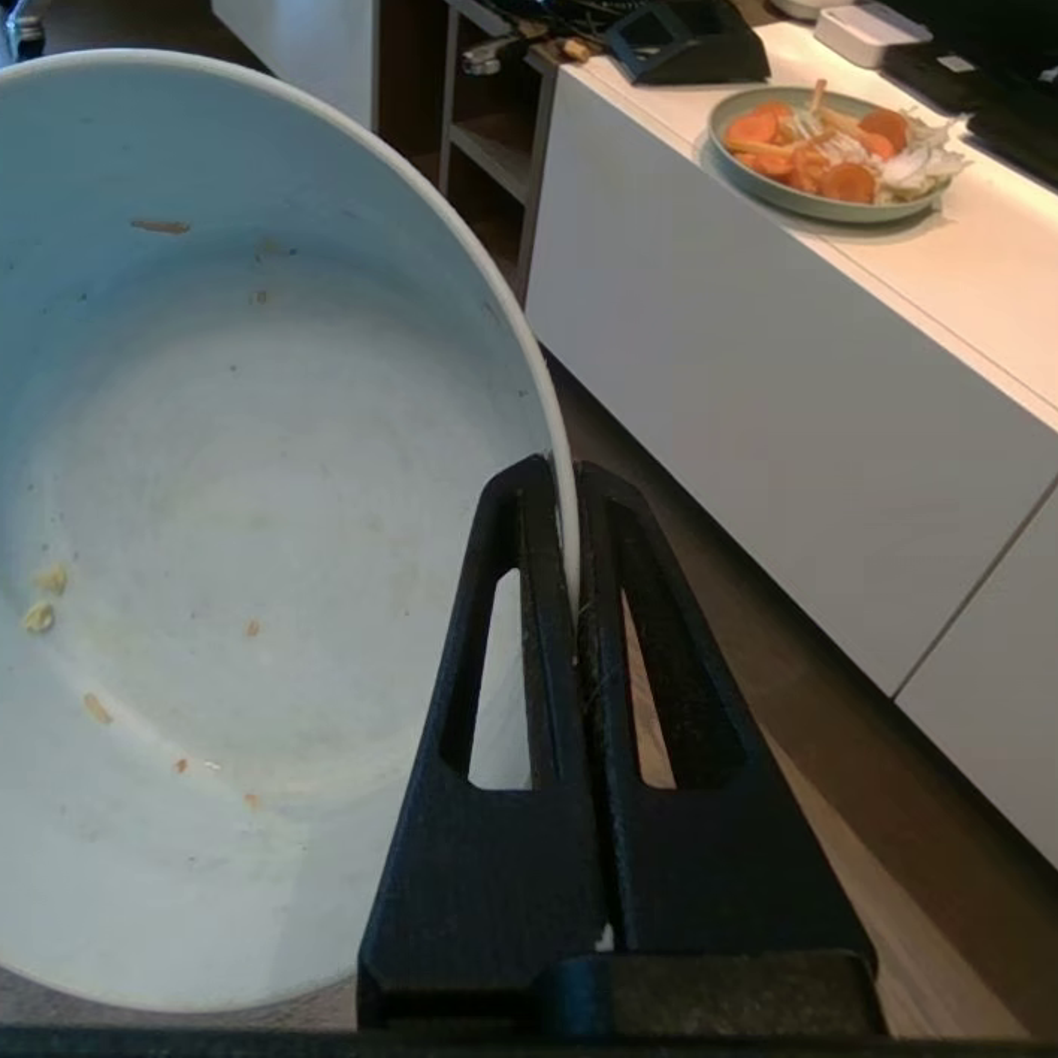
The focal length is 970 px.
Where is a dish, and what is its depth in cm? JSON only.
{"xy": [843, 159], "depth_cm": 75.6}
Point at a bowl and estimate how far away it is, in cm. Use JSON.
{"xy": [783, 196], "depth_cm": 73.3}
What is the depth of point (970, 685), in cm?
74.6
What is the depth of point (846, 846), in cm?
84.6
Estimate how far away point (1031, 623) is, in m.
0.679
